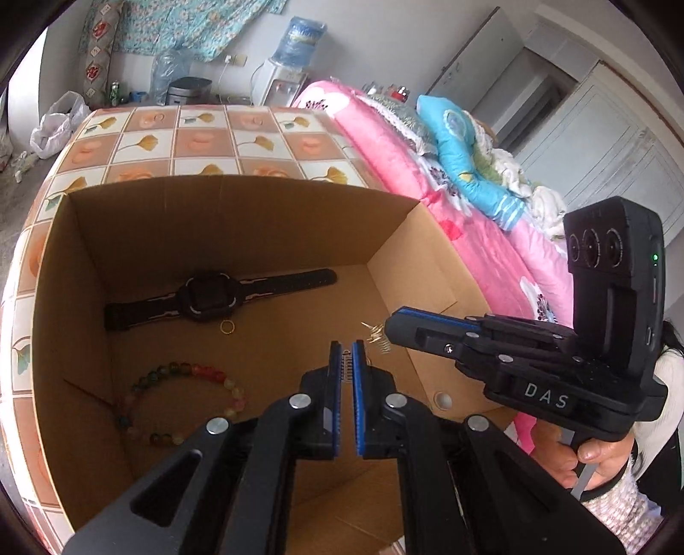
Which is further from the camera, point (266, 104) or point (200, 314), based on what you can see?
point (266, 104)

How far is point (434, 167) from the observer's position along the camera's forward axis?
0.608 metres

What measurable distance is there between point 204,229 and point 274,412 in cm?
14.6

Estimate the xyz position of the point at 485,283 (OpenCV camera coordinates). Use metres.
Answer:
(0.232, -0.007, 0.382)

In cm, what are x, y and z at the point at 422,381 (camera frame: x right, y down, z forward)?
(8.6, 10.0, 26.0)

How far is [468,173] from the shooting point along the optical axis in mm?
612

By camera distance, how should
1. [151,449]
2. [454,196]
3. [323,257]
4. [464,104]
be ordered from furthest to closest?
[464,104], [454,196], [323,257], [151,449]

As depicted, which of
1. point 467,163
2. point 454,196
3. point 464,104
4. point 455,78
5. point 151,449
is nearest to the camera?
point 151,449

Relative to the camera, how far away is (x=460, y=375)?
22.5 centimetres

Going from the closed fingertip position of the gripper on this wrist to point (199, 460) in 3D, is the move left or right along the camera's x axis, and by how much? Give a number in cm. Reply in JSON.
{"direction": "left", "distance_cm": 3.9}

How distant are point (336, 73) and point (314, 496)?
2.247 meters

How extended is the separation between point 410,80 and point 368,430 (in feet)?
8.411

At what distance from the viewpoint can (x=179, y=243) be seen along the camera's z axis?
16.6 centimetres

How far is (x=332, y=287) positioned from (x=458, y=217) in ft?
1.062

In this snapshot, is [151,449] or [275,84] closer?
[151,449]

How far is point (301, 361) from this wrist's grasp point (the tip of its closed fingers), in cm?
10.0

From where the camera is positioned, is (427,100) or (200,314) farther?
(427,100)

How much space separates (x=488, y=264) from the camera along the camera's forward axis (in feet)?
1.402

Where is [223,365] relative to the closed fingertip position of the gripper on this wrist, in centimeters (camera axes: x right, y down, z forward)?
(-9.3, 2.7, 5.6)

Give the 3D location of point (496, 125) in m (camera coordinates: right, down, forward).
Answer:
(2.002, -2.108, 2.506)

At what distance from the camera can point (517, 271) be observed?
1.644 ft

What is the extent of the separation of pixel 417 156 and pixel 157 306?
628 millimetres

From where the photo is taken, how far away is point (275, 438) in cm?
6.1

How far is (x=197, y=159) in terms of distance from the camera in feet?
0.971

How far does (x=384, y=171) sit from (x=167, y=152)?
39.3 centimetres

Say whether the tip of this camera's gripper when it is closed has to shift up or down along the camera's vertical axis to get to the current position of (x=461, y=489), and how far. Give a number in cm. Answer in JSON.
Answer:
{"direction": "down", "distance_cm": 2.4}

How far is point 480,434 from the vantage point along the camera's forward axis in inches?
2.38
